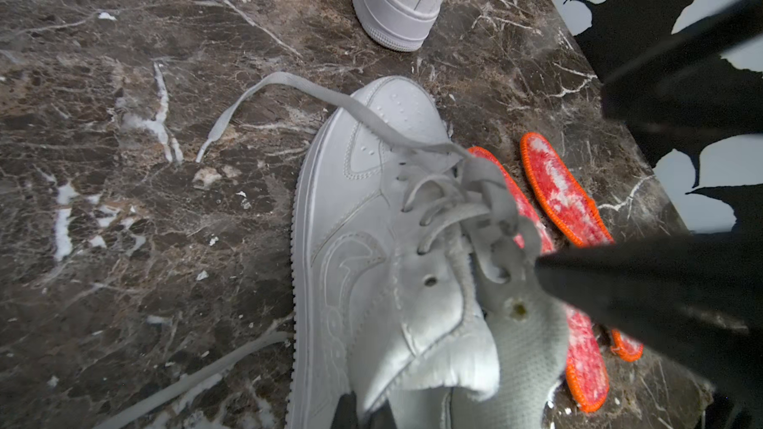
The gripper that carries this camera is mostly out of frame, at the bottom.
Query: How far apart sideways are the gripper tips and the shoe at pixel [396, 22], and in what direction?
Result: right 3.6cm
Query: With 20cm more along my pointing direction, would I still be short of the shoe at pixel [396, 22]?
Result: yes
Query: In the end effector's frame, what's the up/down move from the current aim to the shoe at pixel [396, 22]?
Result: up 14.1cm
